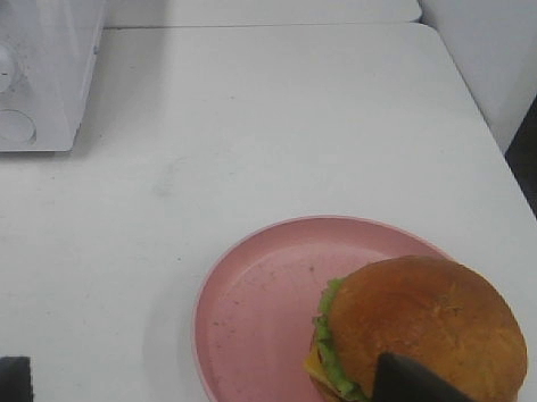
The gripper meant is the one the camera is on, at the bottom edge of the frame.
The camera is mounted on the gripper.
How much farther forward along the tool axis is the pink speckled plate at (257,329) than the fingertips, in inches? ~10.0 inches
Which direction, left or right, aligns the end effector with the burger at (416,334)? right
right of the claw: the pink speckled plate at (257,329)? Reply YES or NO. YES
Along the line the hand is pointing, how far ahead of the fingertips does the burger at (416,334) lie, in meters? ~0.161 meters
